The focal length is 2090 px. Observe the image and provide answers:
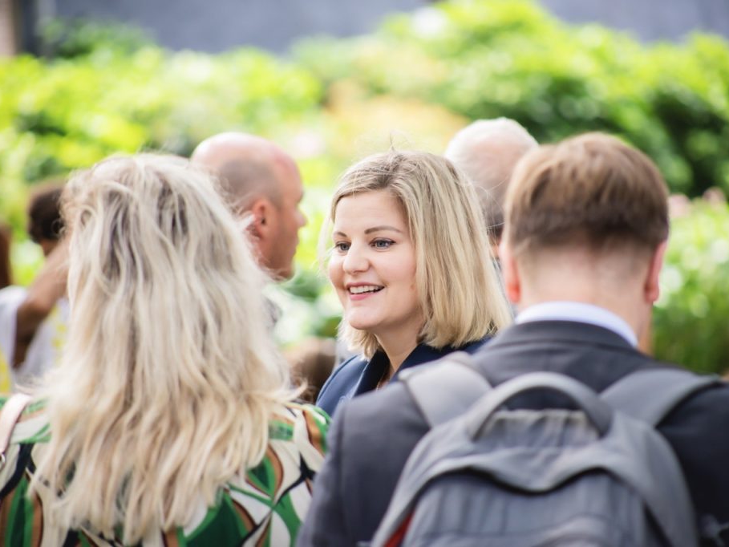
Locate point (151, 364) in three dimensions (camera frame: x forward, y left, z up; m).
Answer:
(4.84, 0.49, -0.21)

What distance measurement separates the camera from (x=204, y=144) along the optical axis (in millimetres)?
9716

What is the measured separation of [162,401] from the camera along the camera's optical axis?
4796 millimetres

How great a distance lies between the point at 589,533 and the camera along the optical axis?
333 cm

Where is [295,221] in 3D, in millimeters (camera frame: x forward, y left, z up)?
(9369, 310, 232)

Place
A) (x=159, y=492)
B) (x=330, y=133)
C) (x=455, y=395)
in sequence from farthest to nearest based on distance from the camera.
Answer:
(x=330, y=133), (x=159, y=492), (x=455, y=395)

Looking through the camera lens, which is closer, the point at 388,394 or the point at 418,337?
the point at 388,394

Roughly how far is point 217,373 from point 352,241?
1.92m

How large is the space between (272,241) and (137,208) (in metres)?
4.19

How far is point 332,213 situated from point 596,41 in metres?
24.0

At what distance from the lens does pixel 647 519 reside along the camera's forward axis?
345 centimetres

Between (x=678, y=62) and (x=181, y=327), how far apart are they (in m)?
27.2

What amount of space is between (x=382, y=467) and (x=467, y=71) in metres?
24.4

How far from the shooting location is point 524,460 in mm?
3536

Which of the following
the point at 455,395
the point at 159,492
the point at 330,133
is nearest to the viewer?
the point at 455,395

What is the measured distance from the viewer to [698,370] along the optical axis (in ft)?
60.0

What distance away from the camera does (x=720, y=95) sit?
101ft

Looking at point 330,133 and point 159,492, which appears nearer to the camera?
point 159,492

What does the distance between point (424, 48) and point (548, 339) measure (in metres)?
25.8

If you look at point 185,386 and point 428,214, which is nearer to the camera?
point 185,386

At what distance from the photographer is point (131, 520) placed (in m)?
4.62

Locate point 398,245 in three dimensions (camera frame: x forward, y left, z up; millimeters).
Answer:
(6679, -110, 91)

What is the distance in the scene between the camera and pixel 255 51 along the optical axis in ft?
100
